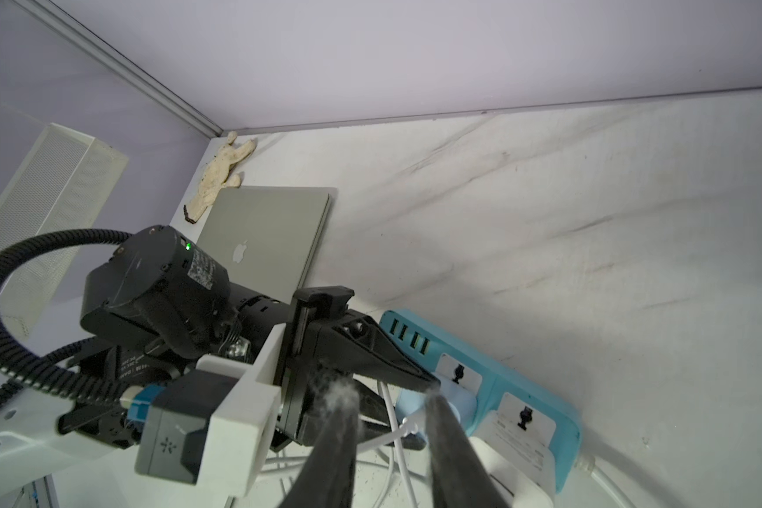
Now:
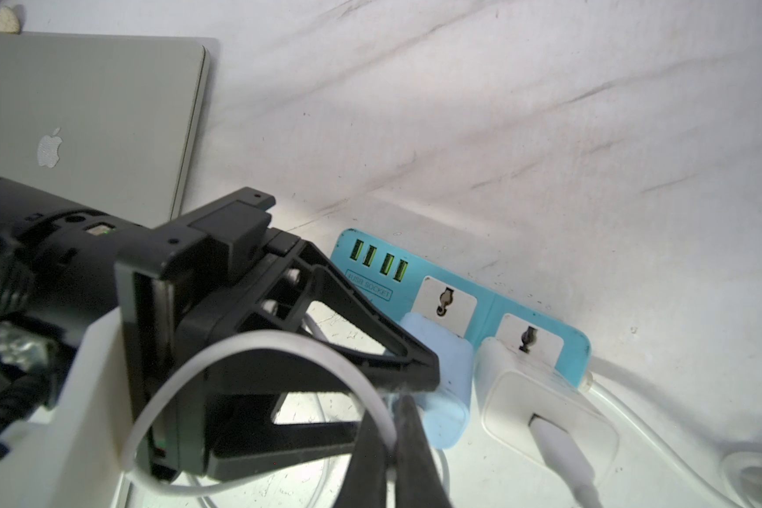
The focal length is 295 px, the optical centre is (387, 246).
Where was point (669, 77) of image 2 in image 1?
[661, 213]
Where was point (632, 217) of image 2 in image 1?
[635, 330]
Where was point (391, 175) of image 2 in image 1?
[435, 280]
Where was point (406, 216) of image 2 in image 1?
[443, 311]
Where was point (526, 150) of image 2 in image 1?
[538, 267]
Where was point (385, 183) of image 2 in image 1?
[430, 286]
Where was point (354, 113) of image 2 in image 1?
[414, 235]
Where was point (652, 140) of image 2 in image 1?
[650, 263]
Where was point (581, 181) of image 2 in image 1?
[586, 294]
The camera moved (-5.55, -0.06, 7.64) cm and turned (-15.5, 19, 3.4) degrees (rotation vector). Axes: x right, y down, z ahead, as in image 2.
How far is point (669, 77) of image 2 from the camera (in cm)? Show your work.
In image 1: (661, 213)
Lens distortion: small, but non-square pixels can throw off triangulation
Depth ≈ 18.6 cm
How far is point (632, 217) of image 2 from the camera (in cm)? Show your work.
In image 1: (635, 330)
Lens distortion: small
Corrected for the turn = (635, 330) rotated by (15.5, -19, -3.4) degrees = (497, 231)
Disparity in x = 497 - 632 = -135 px
Pixels from centre = 497 - 387 = 110 px
Depth = (focal length · move right - pixels from centre · move ahead) / disparity = (295 · (-5.55) - 110 · 7.64) / (-135) = (-1637.25 - 840.4) / (-135) = -2477.65 / (-135) = 18.4 cm
